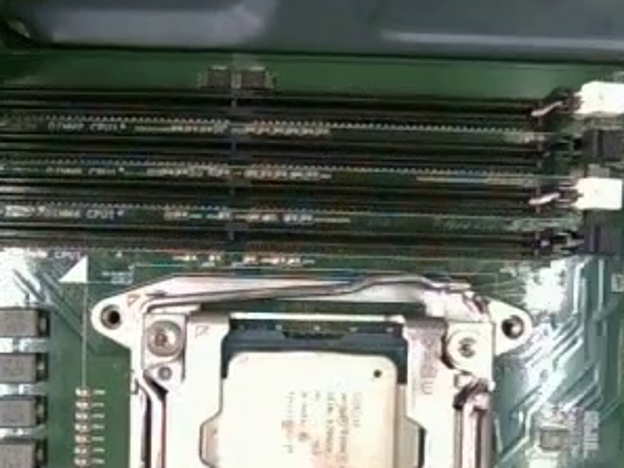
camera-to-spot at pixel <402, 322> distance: 19.2 centimetres
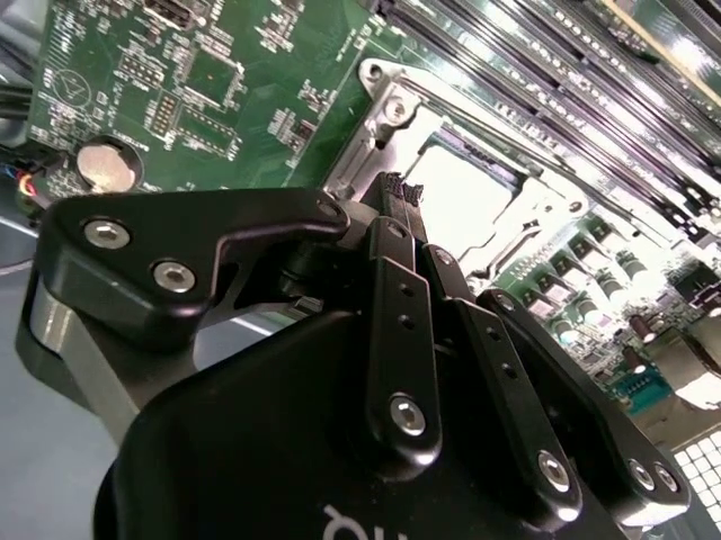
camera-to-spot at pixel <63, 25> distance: 13.9 centimetres
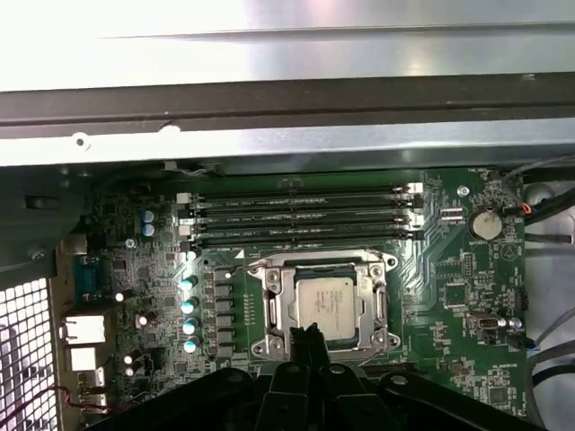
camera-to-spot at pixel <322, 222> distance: 24.1 centimetres
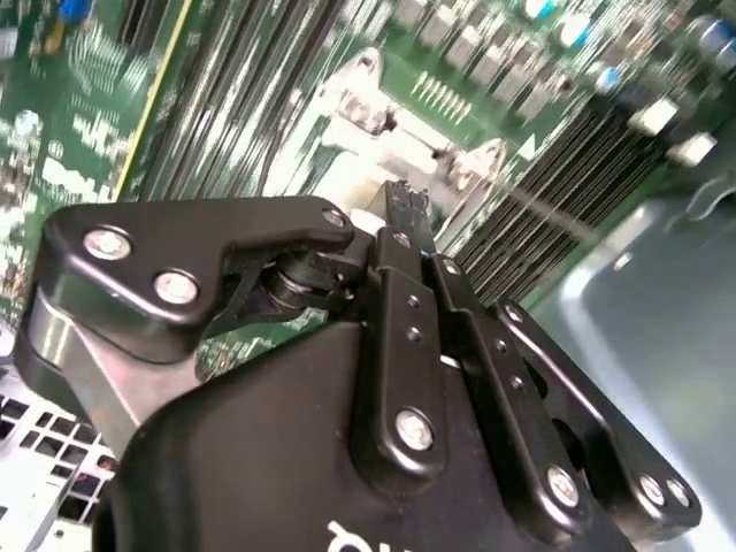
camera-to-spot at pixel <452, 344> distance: 10.8 centimetres
